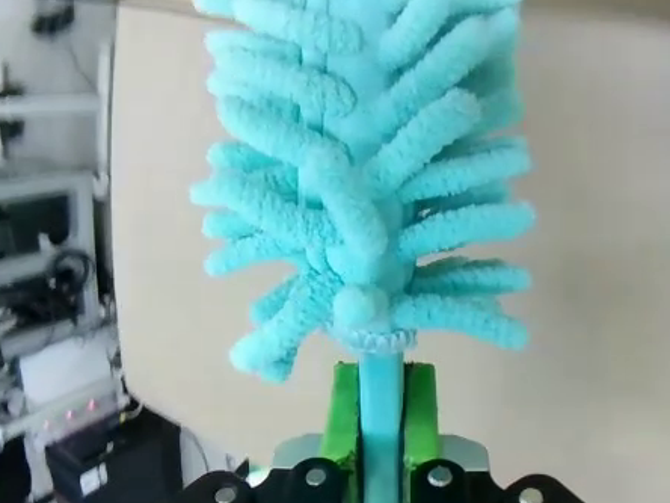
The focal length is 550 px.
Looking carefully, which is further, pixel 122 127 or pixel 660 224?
pixel 122 127

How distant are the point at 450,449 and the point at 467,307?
3.2 cm

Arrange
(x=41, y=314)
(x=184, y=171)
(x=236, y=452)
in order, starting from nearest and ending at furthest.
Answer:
(x=184, y=171) < (x=236, y=452) < (x=41, y=314)

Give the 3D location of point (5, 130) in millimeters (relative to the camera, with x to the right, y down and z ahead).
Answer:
(-1659, -613, 2354)

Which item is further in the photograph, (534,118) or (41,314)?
(41,314)

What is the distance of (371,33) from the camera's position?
0.322ft

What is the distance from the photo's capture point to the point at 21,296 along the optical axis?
5.659 ft

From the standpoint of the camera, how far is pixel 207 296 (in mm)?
484

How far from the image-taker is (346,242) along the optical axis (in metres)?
0.101

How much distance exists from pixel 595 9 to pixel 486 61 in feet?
0.772

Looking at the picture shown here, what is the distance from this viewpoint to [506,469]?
362mm

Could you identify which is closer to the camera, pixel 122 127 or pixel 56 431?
pixel 122 127

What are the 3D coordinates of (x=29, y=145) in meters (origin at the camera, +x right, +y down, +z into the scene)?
(-1.423, -0.496, 2.236)

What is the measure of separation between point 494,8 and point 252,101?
0.053m

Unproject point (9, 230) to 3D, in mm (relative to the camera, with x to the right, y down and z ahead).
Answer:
(-1293, -93, 1905)

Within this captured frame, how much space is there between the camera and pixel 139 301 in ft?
1.781

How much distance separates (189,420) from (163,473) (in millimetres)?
1635

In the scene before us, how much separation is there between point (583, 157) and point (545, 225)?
48mm

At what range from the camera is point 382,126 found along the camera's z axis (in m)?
0.099

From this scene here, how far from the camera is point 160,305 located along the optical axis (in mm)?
524

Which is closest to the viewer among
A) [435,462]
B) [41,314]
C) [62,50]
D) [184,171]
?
[435,462]

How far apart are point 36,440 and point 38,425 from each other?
94mm

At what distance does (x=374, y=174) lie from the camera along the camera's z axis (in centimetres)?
10.0
